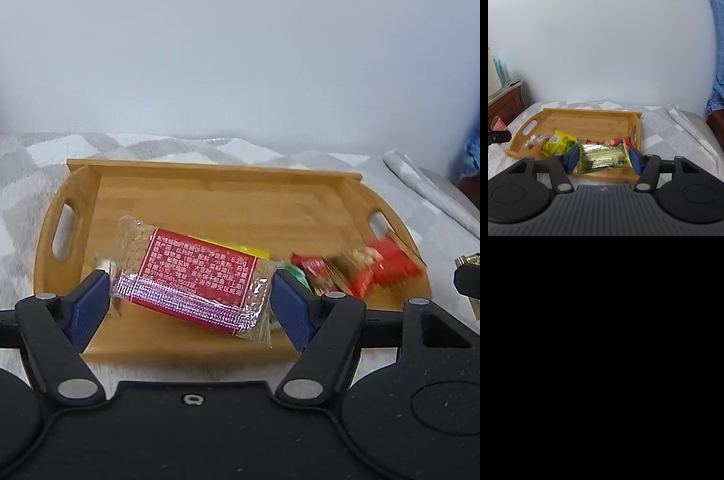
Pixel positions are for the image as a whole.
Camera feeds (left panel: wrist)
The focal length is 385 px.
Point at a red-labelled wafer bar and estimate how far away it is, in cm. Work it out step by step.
Location: (195, 282)
Endpoints: (183, 320), (208, 241)
Span in the image = √((208 − 183)² + (320 − 241)²) = 83 px
Real span ≈ 3.4 cm
Distance from the camera = focal length × real span ÷ span in the image = 385 × 3.4 ÷ 83 = 15.8 cm
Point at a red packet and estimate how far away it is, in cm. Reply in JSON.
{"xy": [384, 272], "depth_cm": 31.9}
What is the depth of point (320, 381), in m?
0.062
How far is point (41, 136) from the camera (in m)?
0.570
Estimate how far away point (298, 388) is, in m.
0.060
